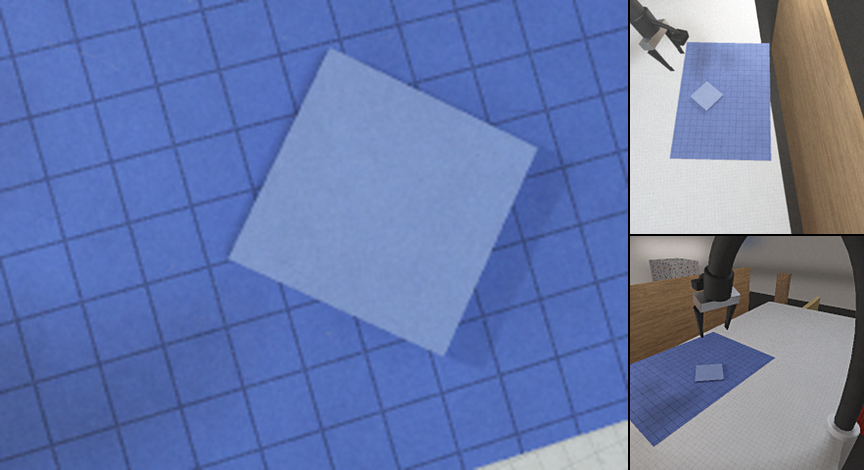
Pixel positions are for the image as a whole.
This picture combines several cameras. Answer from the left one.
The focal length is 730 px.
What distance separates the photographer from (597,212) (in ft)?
1.10

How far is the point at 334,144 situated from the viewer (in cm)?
33.4

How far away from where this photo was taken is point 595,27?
0.34m

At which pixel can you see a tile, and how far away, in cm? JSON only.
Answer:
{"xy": [383, 202], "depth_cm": 33.1}

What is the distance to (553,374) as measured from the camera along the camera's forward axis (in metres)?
0.33

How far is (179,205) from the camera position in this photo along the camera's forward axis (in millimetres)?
345

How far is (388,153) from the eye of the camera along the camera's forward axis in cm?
33.3

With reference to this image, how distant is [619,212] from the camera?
0.34 metres

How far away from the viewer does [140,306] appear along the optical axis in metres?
0.34
